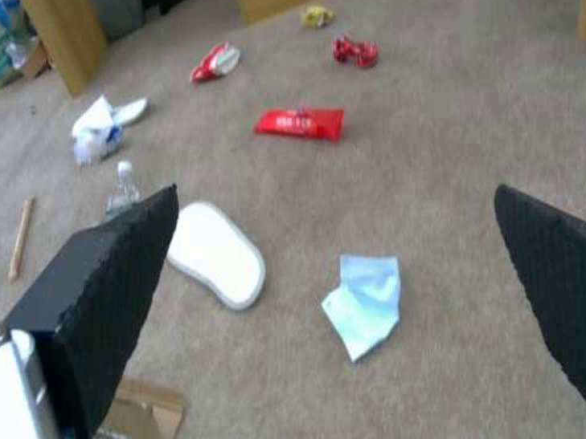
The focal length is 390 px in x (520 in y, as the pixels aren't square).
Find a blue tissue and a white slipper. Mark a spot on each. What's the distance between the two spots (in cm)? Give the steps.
Blue tissue: at (362, 306), depth ≈ 53.2 cm
White slipper: at (210, 250), depth ≈ 67.9 cm
Difference in the image plane ≈ 25.1 cm
Depth difference = 67.9 − 53.2 = 14.7 cm
Total distance = √(difference in the image plane² + depth difference²) = √(25.1² + 14.7²) = 29.1 cm
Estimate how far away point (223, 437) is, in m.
0.504
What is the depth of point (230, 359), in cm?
57.3
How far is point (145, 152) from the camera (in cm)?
102.9
